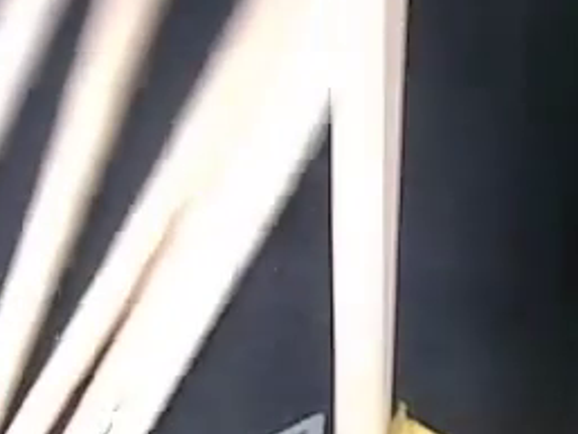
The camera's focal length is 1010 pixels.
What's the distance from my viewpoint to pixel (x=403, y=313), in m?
0.168 m
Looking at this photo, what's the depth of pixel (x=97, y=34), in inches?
6.8 in
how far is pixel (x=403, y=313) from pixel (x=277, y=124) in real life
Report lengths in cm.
3.8 cm
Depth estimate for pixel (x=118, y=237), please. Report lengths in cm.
17.4 cm
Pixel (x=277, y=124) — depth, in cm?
17.1 cm
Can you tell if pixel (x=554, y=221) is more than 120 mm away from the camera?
Yes
